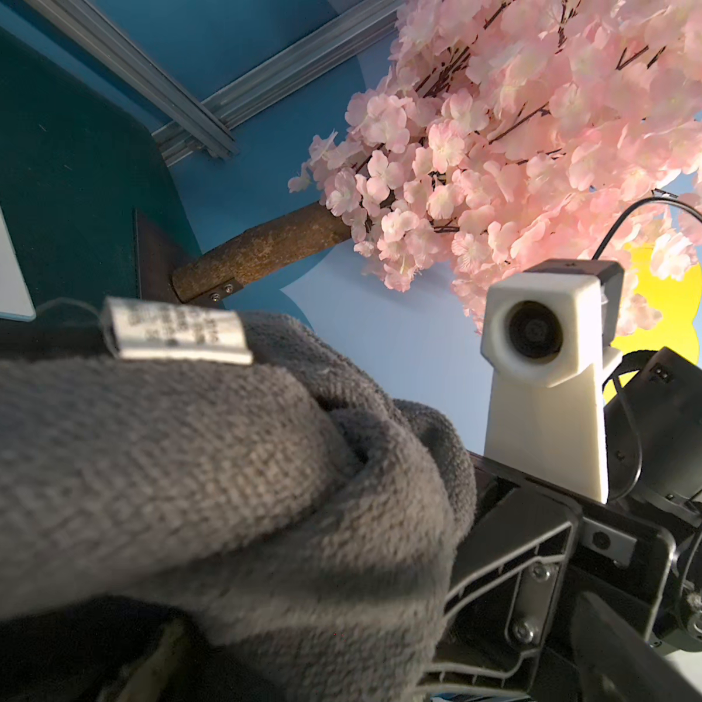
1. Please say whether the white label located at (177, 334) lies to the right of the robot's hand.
Nope.
